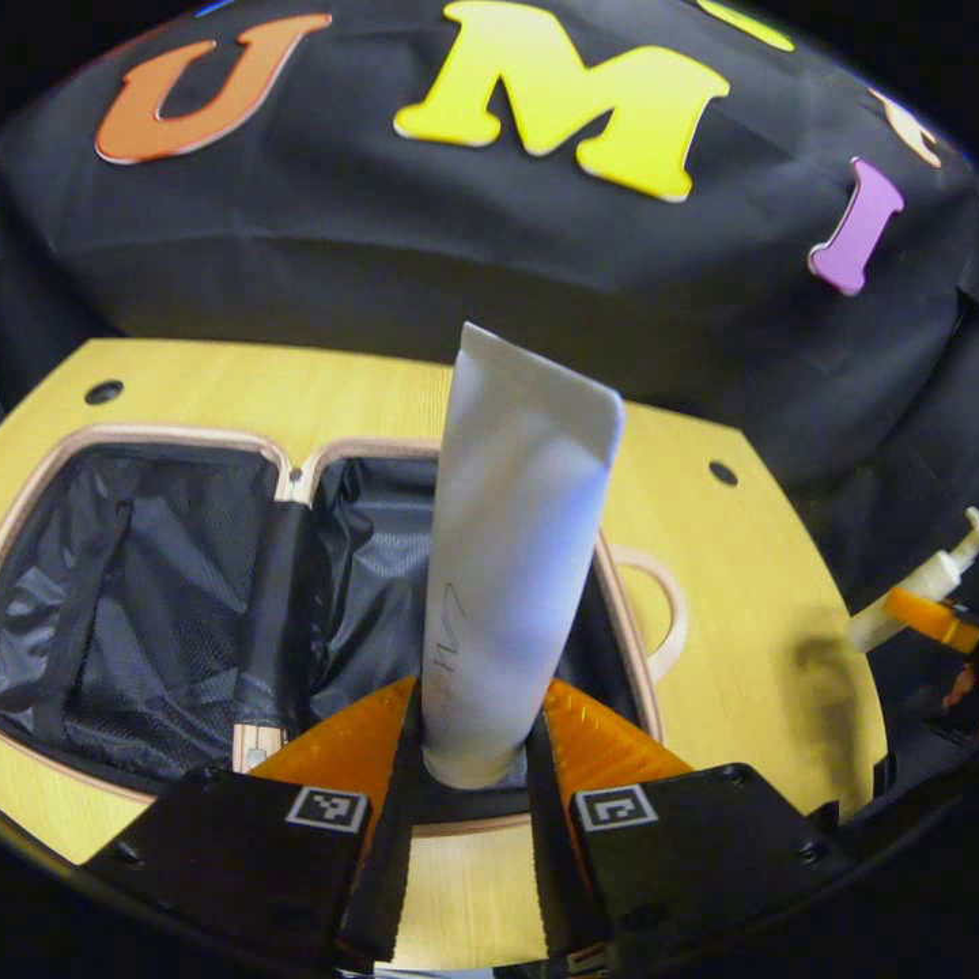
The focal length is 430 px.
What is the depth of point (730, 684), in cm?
31.1
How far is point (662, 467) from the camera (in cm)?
52.1
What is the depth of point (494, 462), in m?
0.074
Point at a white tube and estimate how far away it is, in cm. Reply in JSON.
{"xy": [535, 419], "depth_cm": 6.8}
